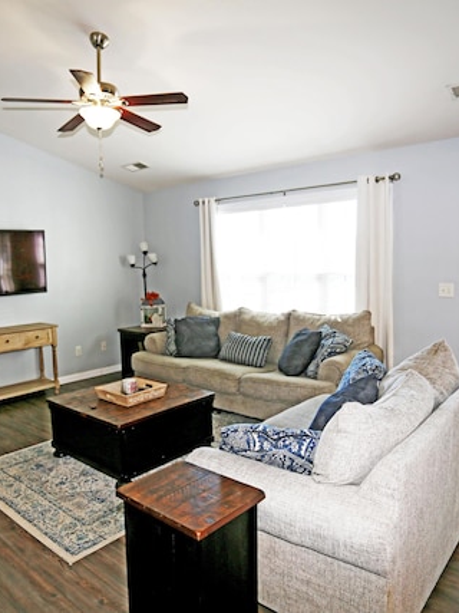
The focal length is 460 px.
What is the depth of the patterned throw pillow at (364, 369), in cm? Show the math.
Edge pixels: (338, 383), (386, 372)
Actual size: about 26.7 cm
Size in pixels = sqrt((386 - 338)^2 + (383 - 372)^2) = 49 px
Distance from the camera = focal length * actual size / size in pixels = 460 * 26.7 / 49 = 250.7 cm
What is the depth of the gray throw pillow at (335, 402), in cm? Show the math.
Edge pixels: (309, 425), (379, 388)
Actual size: about 37.7 cm
Size in pixels = sqrt((379 - 309)^2 + (425 - 388)^2) = 79 px
Distance from the camera = focal length * actual size / size in pixels = 460 * 37.7 / 79 = 219.5 cm
